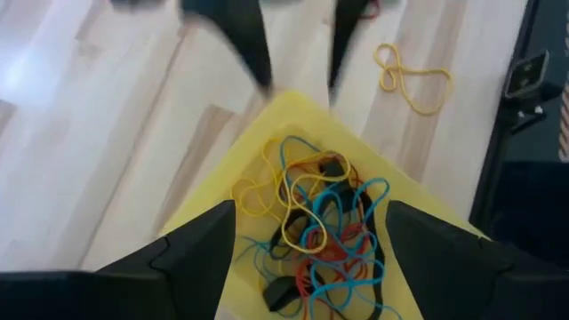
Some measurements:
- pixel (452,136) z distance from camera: 331 millimetres
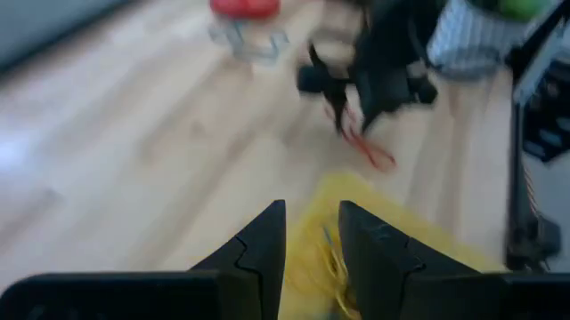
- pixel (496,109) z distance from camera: 522 millimetres
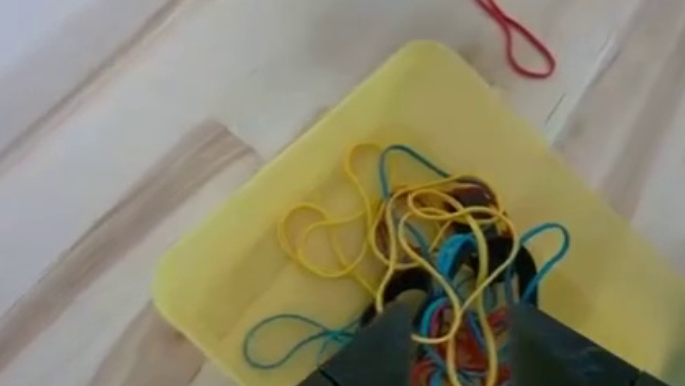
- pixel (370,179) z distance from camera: 316 millimetres
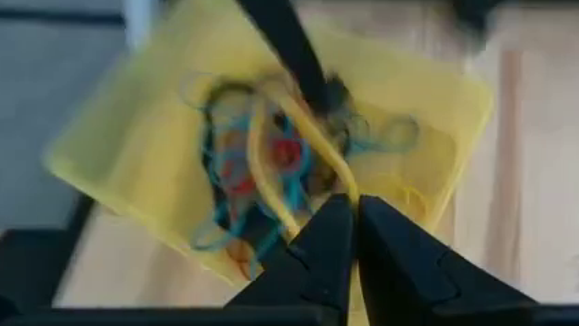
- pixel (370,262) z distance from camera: 89 millimetres
